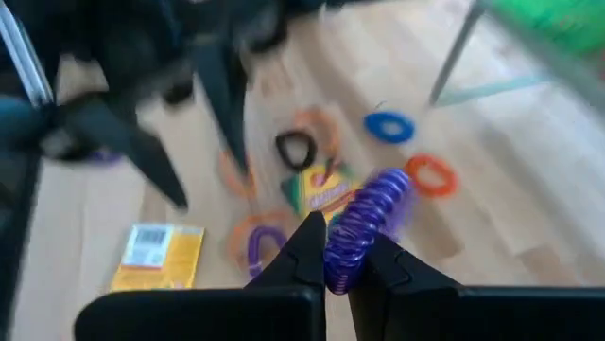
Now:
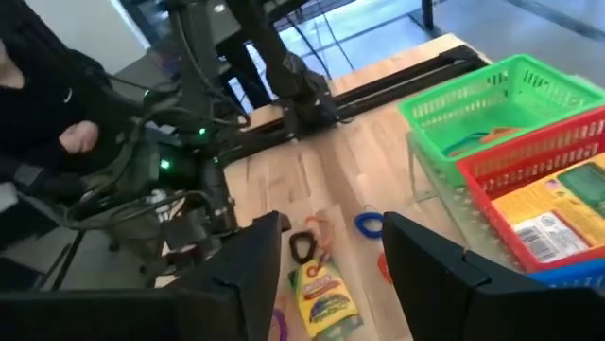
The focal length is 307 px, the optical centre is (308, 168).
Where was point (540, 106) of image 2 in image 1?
out of view
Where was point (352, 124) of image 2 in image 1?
[338, 16]
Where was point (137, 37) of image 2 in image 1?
out of view
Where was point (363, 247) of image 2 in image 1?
[381, 153]
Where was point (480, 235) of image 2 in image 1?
out of view
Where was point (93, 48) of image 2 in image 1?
out of view
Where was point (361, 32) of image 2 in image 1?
out of view
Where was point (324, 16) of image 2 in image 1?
out of view
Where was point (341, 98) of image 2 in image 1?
out of view
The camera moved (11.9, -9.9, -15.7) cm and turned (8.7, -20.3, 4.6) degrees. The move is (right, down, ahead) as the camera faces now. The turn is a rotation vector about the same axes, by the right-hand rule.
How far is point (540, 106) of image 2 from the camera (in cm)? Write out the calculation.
Match in image 1: out of view, so can't triangulate
Estimated depth ≈ 33.6 cm
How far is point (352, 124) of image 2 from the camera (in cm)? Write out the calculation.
Match in image 1: (338, 16)
Lens distortion: small
Without the rotation = (338, 16) rotated by (-8.7, 20.3, -4.6) degrees = (439, 53)
Disparity in x = 439 − 352 = 87 px
Pixels from centre = 439 − 308 = 131 px
Depth = (focal length × move right − pixels from centre × move ahead) / disparity = (307 × 11.9 − 131 × (-15.7)) / 87 = (3653.3 − (-2056.7)) / 87 = 5710 / 87 = 65.6 cm
